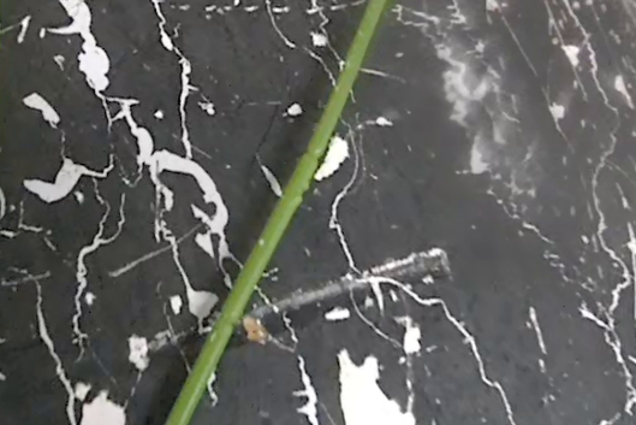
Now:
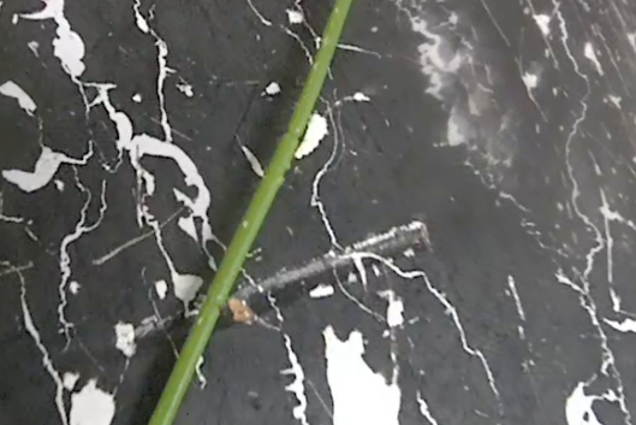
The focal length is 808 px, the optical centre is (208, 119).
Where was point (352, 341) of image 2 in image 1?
[367, 366]
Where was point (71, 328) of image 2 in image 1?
[85, 338]
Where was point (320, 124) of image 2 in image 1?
[341, 147]
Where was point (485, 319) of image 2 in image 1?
[504, 351]
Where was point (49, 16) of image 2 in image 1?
[76, 31]
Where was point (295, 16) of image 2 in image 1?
[319, 39]
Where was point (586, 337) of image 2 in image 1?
[609, 375]
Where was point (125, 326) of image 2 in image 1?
[139, 340]
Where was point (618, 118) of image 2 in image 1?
out of view
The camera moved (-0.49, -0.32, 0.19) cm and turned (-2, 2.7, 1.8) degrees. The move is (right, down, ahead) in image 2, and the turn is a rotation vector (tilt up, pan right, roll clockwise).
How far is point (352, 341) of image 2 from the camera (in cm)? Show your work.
In image 1: (367, 366)
Lens distortion: small, but non-square pixels can throw off triangulation
Depth ≈ 22.7 cm
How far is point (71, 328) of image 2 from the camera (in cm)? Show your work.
In image 1: (85, 338)
Lens distortion: small, but non-square pixels can throw off triangulation
Depth ≈ 21.0 cm
